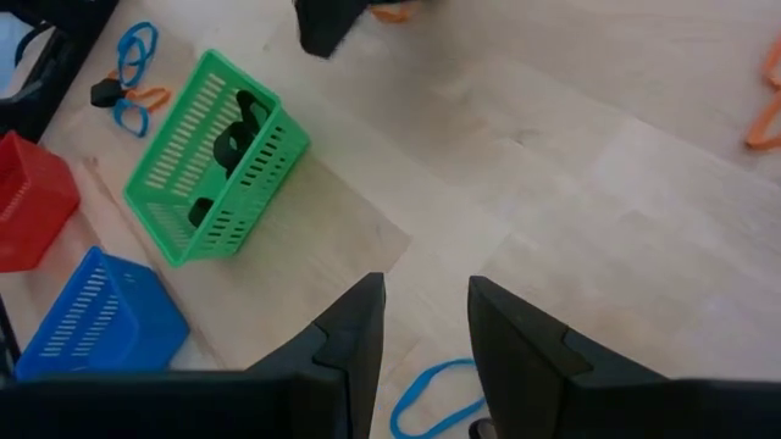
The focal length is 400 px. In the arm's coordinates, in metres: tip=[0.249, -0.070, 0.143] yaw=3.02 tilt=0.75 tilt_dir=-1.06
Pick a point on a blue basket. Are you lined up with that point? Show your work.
Blue basket: pixel (112, 329)
Spot straight below the gripper: (528, 300)
Error right in the image ≈ -0.404 m
Error up in the image ≈ -0.027 m
Image right, in the arm's axes = (cos(yaw), sin(yaw)) = (cos(3.02), sin(3.02)) = (-0.993, 0.121)
Image up, in the arm's axes = (-sin(yaw), cos(yaw)) = (-0.121, -0.993)
Move = error right * image right + error up * image up = -0.404 * (-0.993, 0.121) + (-0.027) * (-0.121, -0.993) = (0.404, -0.022) m
Target = tip + move = (0.249, -0.070) + (0.404, -0.022) = (0.653, -0.092) m
Length of the move = sqrt(0.404^2 + (-0.022)^2) = 0.405 m
Lined up (within 0.02 m)? 0.405 >= 0.02, so no
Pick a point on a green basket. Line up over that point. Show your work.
Green basket: pixel (177, 176)
Spot straight below the gripper: (528, 300)
Error right in the image ≈ -0.298 m
Error up in the image ≈ 0.116 m
Image right, in the arm's axes = (cos(yaw), sin(yaw)) = (cos(3.02), sin(3.02)) = (-0.993, 0.121)
Image up, in the arm's axes = (-sin(yaw), cos(yaw)) = (-0.121, -0.993)
Move = error right * image right + error up * image up = -0.298 * (-0.993, 0.121) + 0.116 * (-0.121, -0.993) = (0.282, -0.151) m
Target = tip + move = (0.249, -0.070) + (0.282, -0.151) = (0.531, -0.221) m
Length of the move = sqrt(0.282^2 + (-0.151)^2) = 0.320 m
Lined up before moving (within 0.02 m)? 0.320 >= 0.02, so no
